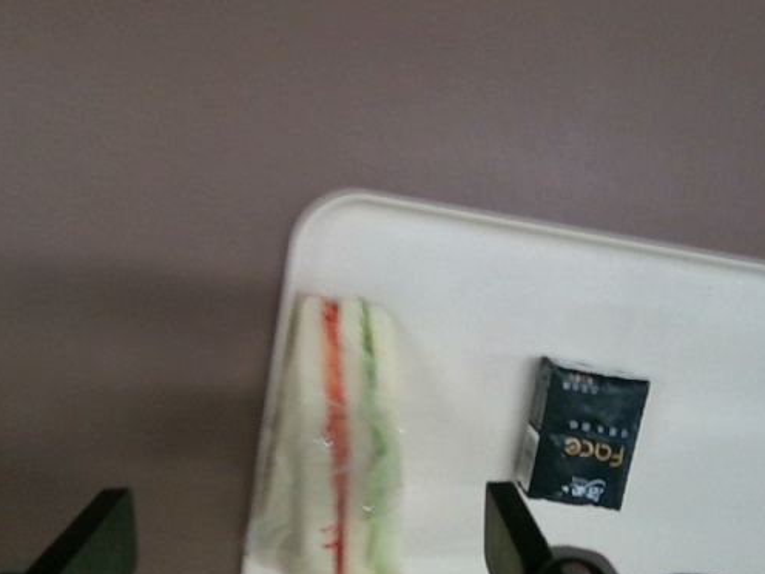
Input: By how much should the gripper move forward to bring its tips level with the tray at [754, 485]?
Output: Looks like 17.0 cm.
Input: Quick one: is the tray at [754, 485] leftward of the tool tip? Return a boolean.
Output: False
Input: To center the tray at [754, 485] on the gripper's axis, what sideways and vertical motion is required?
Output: It's 22.5 cm to the right and 9.0 cm down in the gripper's frame.
